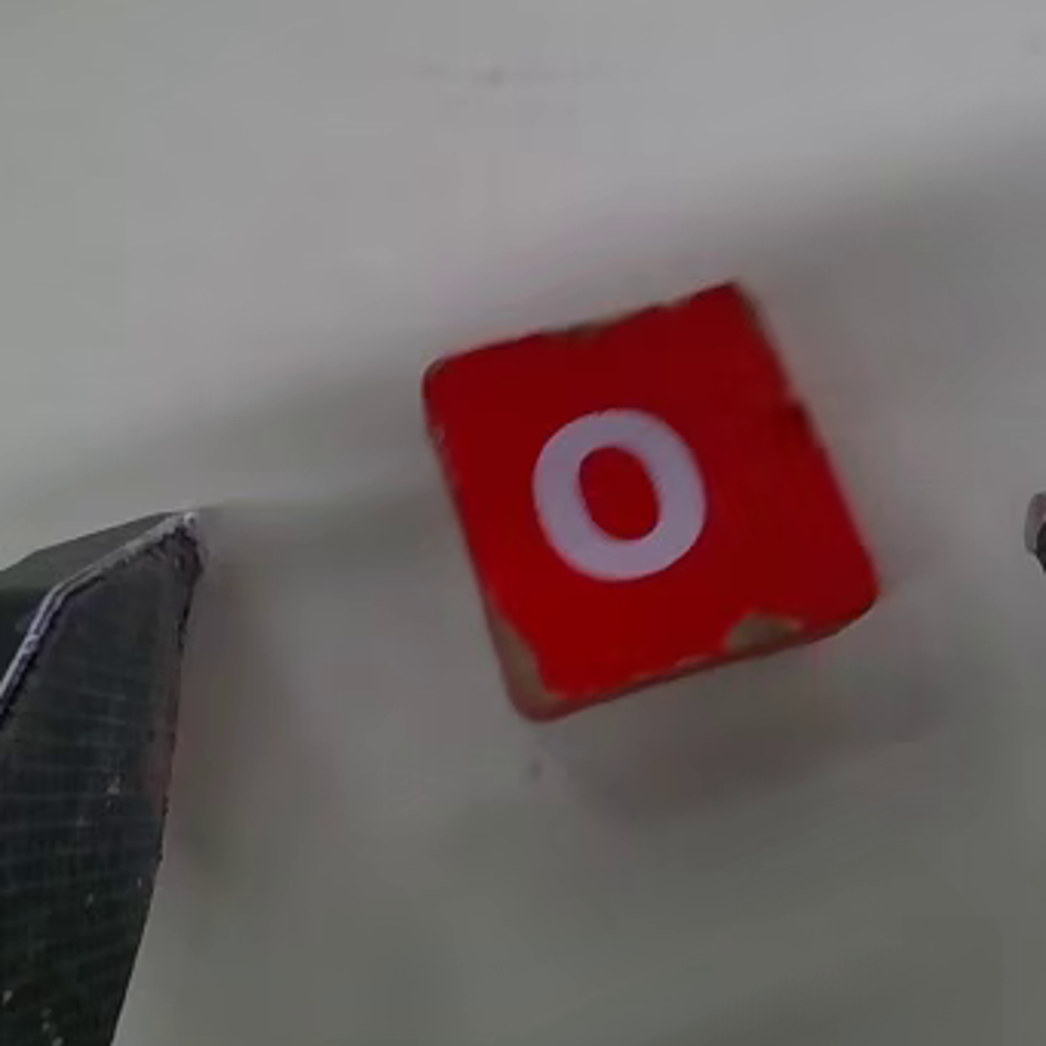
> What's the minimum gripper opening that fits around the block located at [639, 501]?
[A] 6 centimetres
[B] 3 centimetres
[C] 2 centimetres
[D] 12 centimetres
[B]
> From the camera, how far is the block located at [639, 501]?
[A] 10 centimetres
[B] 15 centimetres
[A]
